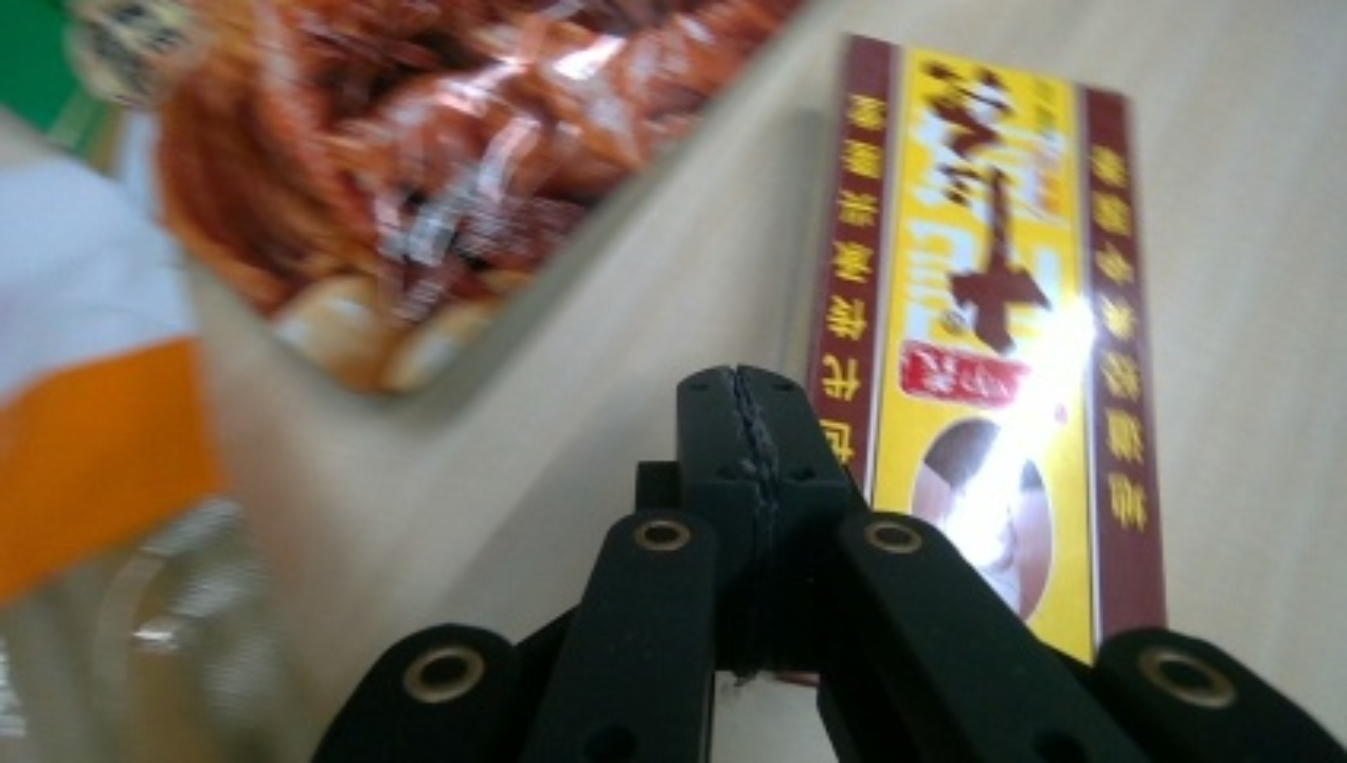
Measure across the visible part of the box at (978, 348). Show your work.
Real span ~ 6.5 cm
Edge pixels: (812, 360), (1145, 337)
Span in the image = sqrt((1145 - 812)**2 + (360 - 337)**2) = 334 px
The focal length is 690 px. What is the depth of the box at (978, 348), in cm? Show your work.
Depth = focal length * real span / span in the image = 690 * 6.5 / 334 = 13.4 cm
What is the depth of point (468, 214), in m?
0.13
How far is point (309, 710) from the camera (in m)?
0.11
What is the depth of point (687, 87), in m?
0.15
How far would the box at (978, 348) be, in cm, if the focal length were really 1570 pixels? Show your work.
Depth = focal length * real span / span in the image = 1570 * 6.5 / 334 = 30.6 cm
